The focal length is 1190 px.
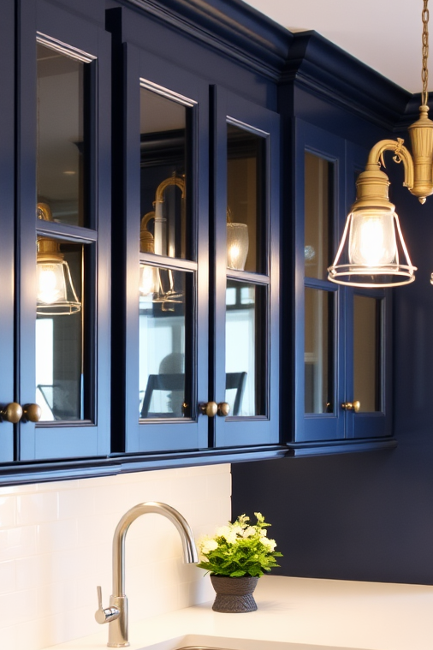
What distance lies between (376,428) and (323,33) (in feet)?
3.93

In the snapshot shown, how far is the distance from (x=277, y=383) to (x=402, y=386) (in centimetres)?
85

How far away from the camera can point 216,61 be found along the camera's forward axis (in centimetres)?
297

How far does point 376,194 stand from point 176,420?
0.71 meters

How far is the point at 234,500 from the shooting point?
12.8 ft

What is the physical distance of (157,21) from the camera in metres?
2.74

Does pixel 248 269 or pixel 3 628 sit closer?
pixel 3 628

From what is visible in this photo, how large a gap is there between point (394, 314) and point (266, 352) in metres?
0.93

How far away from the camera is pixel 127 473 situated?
291 centimetres

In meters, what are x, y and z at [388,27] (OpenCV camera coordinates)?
(0.44, -0.76, 3.19)

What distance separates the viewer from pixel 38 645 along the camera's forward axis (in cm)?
267

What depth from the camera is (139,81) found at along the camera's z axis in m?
2.56

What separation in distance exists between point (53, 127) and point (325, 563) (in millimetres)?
2111

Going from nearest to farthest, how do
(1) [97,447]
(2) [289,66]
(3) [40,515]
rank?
(1) [97,447] < (3) [40,515] < (2) [289,66]

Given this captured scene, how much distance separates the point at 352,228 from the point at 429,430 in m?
1.66

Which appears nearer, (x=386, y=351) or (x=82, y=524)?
(x=82, y=524)

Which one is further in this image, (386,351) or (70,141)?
(386,351)

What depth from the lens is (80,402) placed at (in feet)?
7.50

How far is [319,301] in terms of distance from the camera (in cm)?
336

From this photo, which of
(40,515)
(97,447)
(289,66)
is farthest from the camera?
(289,66)

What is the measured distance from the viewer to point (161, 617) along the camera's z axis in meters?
3.15

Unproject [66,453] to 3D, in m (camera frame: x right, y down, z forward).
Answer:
(-0.28, 0.24, 2.21)

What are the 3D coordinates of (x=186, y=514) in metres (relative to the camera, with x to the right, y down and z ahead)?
(-0.09, 0.55, 3.46)
